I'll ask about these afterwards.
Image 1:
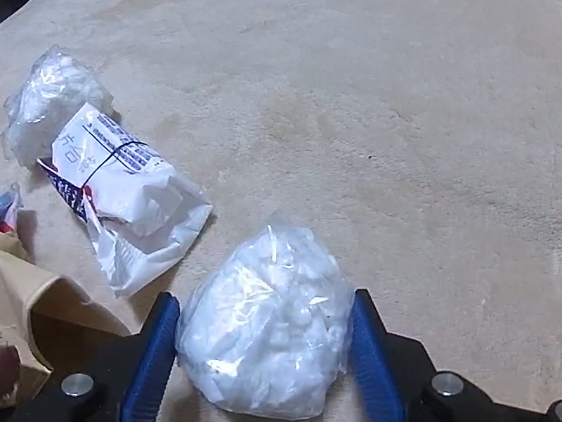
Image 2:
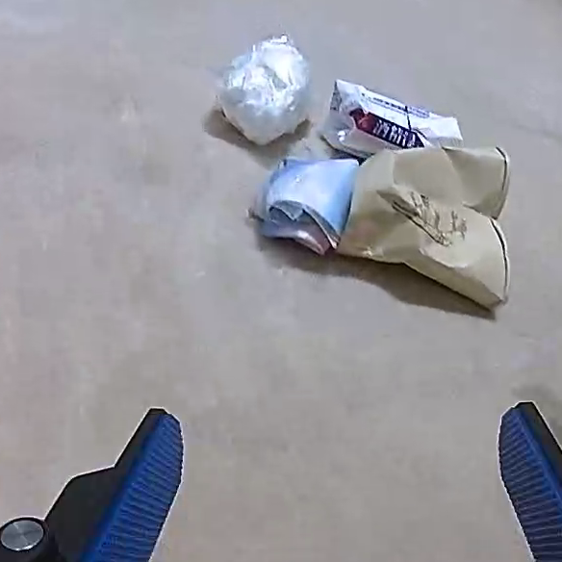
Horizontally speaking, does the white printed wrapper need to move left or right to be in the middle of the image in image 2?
left
